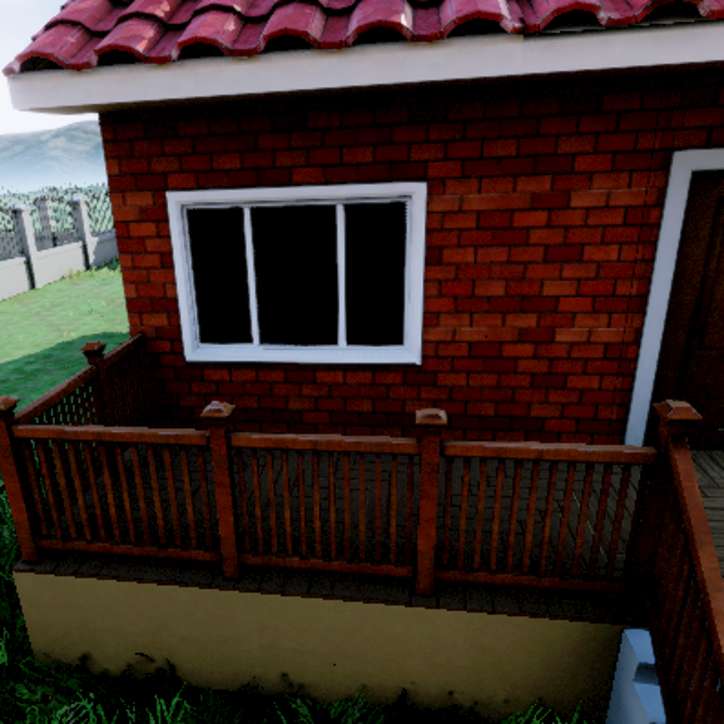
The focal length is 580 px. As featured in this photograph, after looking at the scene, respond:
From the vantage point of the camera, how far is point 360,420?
5054 millimetres

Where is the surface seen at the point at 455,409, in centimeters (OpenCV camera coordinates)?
(74, 40, 497)

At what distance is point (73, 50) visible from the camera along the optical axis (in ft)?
12.3

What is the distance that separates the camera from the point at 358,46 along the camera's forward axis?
360cm

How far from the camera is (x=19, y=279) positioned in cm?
1520

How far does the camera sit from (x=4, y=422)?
10.1 feet

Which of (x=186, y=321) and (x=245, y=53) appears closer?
(x=245, y=53)

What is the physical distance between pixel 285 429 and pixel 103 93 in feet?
9.64

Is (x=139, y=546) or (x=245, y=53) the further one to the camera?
(x=245, y=53)

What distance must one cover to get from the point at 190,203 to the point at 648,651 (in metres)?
4.13

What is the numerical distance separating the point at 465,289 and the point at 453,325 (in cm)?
30

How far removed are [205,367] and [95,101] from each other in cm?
221

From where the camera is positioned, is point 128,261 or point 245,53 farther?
point 128,261

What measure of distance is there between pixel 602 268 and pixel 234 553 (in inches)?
130

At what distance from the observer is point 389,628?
3.26 m

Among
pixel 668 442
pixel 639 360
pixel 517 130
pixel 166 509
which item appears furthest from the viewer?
pixel 639 360

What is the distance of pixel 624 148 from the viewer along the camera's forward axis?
4.28 meters

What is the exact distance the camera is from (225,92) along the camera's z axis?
3697 mm

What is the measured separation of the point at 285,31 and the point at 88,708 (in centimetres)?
409

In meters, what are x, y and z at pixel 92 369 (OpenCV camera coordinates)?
(-1.98, 0.06, 4.05)

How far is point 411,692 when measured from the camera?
3401 mm

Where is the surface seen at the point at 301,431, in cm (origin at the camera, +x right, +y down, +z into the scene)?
(-56, 62, 513)

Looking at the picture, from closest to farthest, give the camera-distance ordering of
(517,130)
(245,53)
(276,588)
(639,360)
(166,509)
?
(276,588), (245,53), (166,509), (517,130), (639,360)
